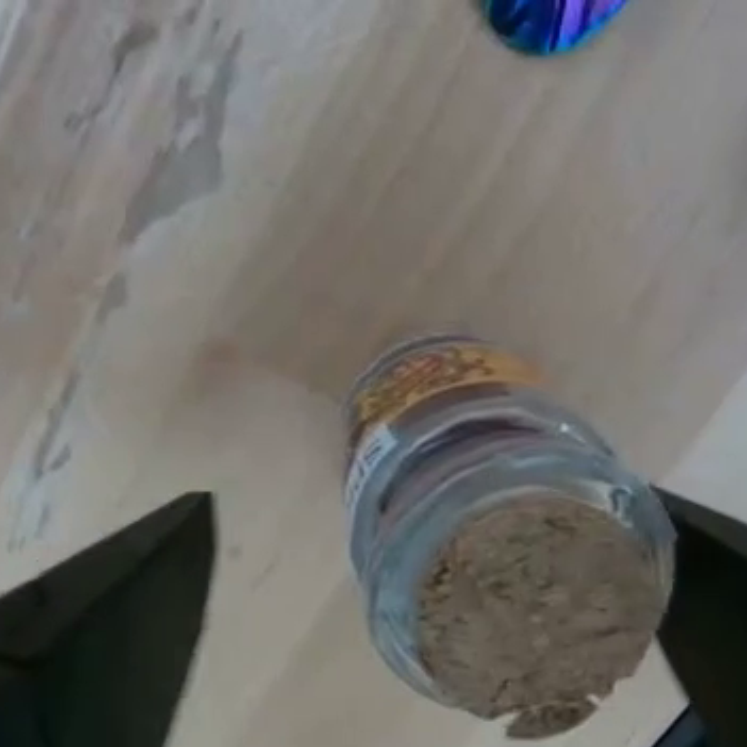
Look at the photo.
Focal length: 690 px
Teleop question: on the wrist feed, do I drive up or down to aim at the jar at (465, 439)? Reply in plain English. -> Seen from the hand camera, aiming at the jar at (465, 439) calls for a shift up.
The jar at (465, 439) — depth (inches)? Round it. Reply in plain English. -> From where the picture was taken, the jar at (465, 439) is about 4 in away.
